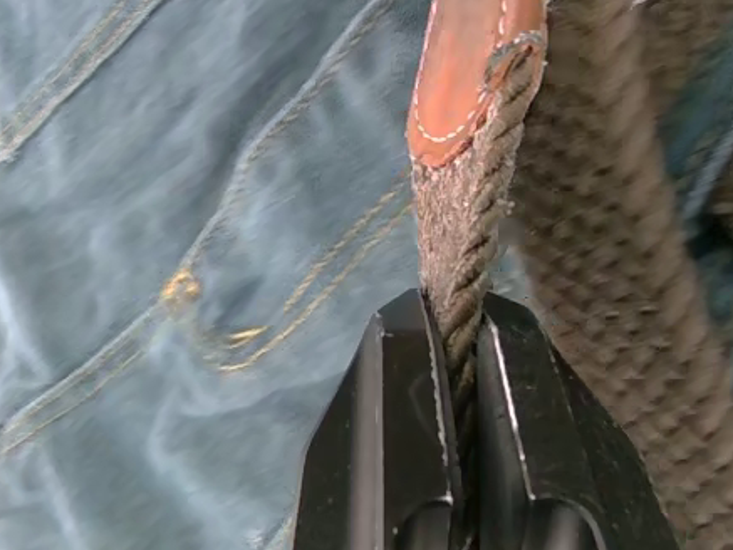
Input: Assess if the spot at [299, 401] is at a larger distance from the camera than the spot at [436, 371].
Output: yes
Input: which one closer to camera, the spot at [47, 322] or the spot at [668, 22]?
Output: the spot at [668, 22]
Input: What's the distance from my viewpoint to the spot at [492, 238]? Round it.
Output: 8 centimetres
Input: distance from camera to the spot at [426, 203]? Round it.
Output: 9 centimetres
